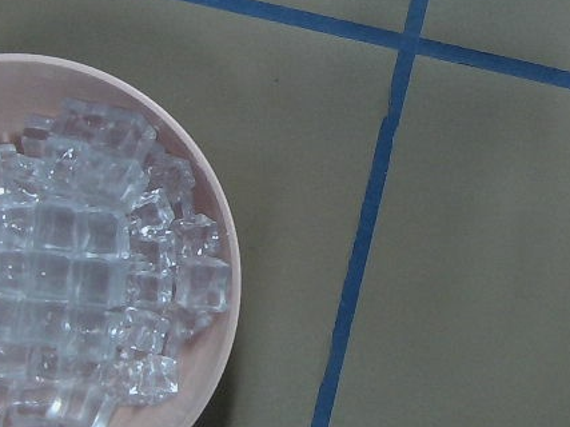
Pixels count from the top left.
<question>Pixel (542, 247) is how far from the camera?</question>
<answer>14.1 inches.</answer>
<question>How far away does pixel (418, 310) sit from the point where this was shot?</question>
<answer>14.4 inches.</answer>
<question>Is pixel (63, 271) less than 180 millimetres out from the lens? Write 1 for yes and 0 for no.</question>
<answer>0</answer>
